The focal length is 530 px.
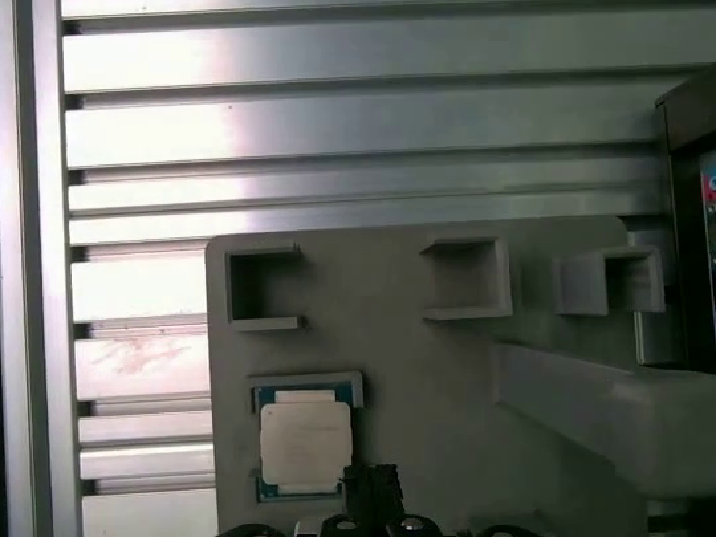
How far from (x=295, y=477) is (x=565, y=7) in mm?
282

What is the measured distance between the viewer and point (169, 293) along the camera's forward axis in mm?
267

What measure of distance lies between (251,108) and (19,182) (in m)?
0.126

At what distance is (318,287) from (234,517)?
12.2cm

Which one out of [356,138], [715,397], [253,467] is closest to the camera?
[715,397]

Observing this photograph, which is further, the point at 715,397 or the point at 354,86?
the point at 354,86

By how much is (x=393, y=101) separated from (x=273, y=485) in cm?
20.3

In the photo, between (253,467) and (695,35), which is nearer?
(253,467)

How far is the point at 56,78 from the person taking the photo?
269 mm

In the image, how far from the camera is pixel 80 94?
27.1cm

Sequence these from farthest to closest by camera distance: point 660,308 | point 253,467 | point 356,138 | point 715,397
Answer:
1. point 356,138
2. point 253,467
3. point 660,308
4. point 715,397

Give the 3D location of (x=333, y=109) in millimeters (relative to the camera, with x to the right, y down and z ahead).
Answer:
(-13, -83, 278)

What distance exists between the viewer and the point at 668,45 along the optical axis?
291mm

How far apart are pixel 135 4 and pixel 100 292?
0.502 ft

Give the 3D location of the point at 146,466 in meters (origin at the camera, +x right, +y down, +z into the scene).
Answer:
(-0.108, 0.101, 0.261)

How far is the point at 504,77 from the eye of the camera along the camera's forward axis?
28.5 centimetres

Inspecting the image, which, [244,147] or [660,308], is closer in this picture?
[660,308]

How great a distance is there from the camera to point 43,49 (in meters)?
0.270

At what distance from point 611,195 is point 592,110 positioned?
4.7cm

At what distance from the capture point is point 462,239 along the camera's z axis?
23.5 cm

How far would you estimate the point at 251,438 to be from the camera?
0.258 m

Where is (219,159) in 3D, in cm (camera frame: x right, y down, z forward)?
(-7.2, -5.7, 27.2)

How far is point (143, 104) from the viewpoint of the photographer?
27.3cm
